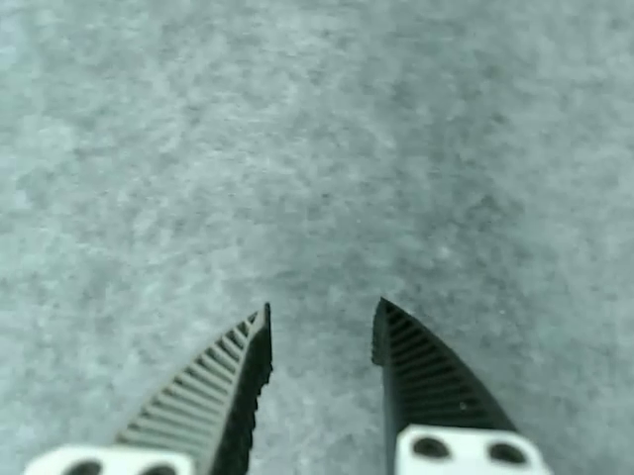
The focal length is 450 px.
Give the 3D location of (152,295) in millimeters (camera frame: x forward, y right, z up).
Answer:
(148, -54, -19)

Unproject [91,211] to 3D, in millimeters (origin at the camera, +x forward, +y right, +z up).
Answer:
(149, -74, 9)

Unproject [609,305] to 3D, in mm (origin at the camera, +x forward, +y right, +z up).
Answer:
(152, 100, -23)

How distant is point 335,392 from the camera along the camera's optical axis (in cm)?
14.9

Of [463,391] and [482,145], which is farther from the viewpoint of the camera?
[482,145]

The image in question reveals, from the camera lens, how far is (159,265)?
0.488ft

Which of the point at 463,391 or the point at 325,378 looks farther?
the point at 325,378

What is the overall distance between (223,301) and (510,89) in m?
0.122

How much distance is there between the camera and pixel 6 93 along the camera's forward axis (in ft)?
0.493

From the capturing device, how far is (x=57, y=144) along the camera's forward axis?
0.150 m

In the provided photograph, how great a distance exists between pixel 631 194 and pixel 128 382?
7.14 inches

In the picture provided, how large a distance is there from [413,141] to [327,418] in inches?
3.85

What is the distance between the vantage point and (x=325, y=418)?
149 millimetres

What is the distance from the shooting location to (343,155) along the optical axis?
153mm

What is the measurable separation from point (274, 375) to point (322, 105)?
0.304 feet

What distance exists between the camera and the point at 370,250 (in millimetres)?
151

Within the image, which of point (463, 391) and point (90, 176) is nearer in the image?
point (463, 391)

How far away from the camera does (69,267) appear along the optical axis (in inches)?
5.81

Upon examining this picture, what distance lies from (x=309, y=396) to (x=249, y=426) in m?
0.052

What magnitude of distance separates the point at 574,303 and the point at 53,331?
0.173 metres

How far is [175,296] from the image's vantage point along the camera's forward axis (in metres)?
0.148
